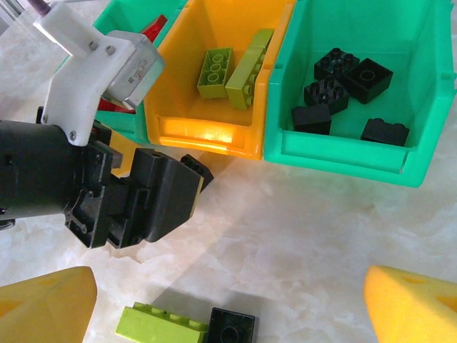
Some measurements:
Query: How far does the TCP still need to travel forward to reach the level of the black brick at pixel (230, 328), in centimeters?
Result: 6.0
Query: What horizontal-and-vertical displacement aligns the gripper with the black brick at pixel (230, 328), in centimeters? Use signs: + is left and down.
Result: [-0.1, 10.9]
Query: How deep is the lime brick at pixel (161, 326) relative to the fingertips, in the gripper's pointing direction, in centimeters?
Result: 6.2
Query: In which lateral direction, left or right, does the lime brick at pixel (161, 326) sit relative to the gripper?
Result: left
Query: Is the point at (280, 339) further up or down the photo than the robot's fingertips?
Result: down
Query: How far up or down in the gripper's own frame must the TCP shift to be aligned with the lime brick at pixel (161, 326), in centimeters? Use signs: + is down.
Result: 11.0
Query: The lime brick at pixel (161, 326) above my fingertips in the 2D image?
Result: no
